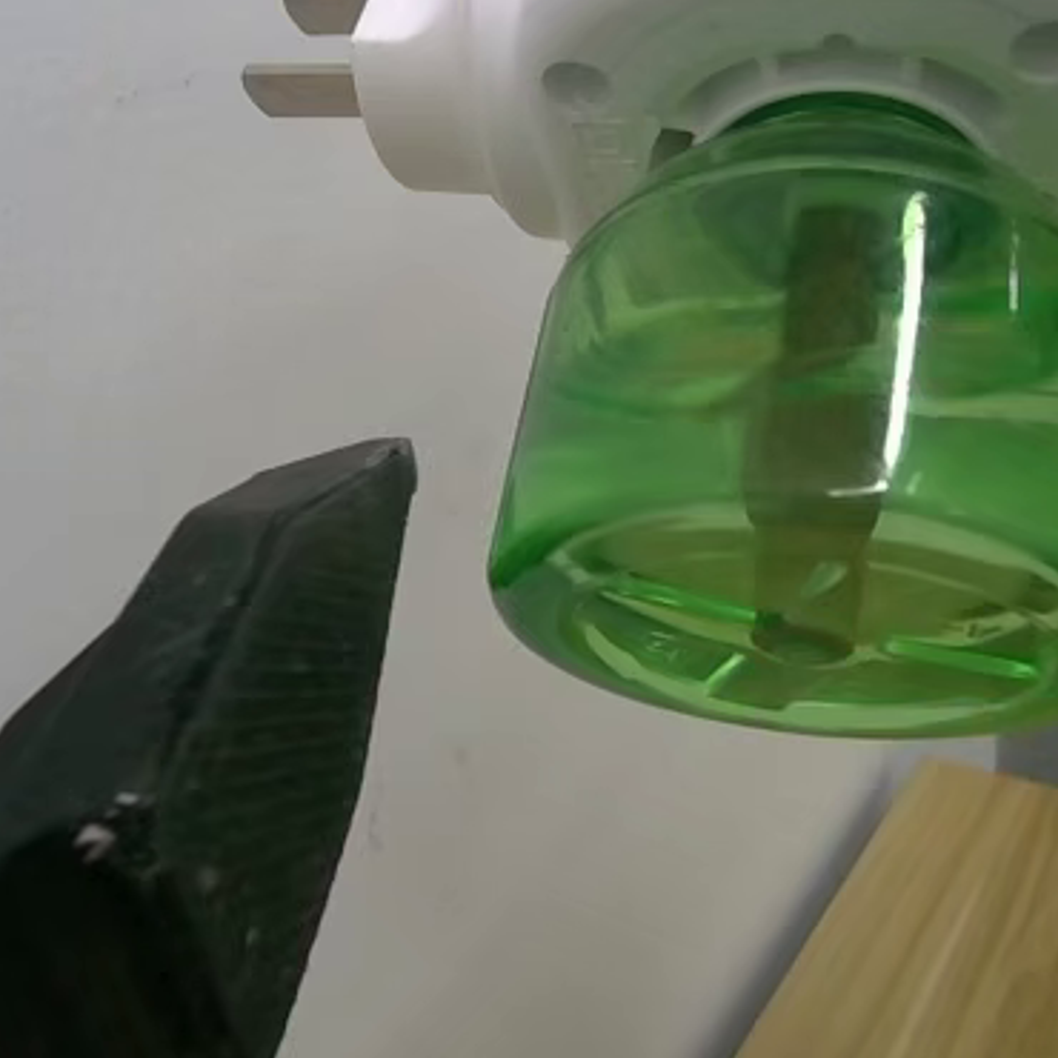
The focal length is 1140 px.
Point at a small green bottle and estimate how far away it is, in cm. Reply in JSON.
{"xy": [827, 493], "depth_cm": 6.6}
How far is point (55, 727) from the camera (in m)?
0.061
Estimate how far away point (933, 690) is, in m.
0.081
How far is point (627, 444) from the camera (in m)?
0.071
